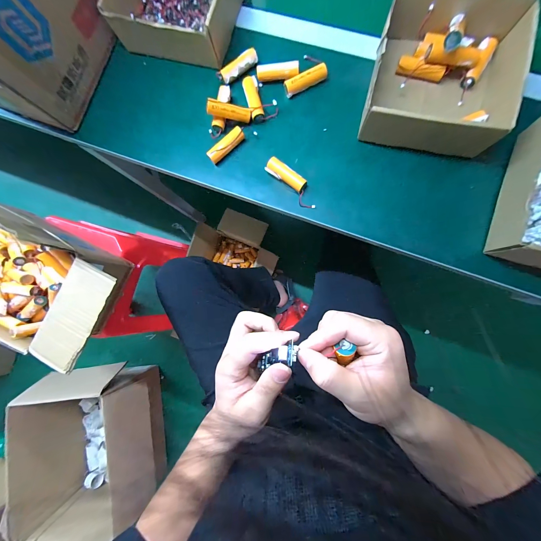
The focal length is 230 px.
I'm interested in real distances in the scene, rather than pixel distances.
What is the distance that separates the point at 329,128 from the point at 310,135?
34 mm

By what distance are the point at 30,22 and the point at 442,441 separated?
0.749 metres

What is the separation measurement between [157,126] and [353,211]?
40.2cm

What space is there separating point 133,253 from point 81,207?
1061 mm

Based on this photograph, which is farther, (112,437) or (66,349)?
(112,437)

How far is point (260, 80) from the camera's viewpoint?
0.408 metres

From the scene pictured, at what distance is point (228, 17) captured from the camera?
41.2 cm

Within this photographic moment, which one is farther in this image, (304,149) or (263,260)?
(263,260)

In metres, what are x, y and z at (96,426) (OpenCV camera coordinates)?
(-0.864, 0.776, 1.164)

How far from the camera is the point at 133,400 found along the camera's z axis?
3.080 ft

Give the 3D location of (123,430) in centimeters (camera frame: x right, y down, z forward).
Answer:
(-55.7, 60.5, 88.6)

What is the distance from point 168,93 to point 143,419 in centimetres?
113.4

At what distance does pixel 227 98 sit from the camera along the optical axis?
0.402 meters

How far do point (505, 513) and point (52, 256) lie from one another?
0.779 metres

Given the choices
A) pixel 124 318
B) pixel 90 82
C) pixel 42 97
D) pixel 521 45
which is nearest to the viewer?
pixel 521 45

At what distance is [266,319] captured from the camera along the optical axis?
25.7 centimetres

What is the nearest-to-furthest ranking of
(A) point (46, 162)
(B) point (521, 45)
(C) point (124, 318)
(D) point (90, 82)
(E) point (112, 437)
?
(B) point (521, 45) → (D) point (90, 82) → (C) point (124, 318) → (E) point (112, 437) → (A) point (46, 162)

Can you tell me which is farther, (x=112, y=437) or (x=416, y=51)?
(x=112, y=437)

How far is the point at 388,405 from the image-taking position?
0.204m

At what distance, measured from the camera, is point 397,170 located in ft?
1.283

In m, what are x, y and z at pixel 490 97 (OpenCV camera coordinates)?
(0.339, -0.265, 0.360)

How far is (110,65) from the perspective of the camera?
459 mm

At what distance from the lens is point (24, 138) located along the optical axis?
1.346 meters
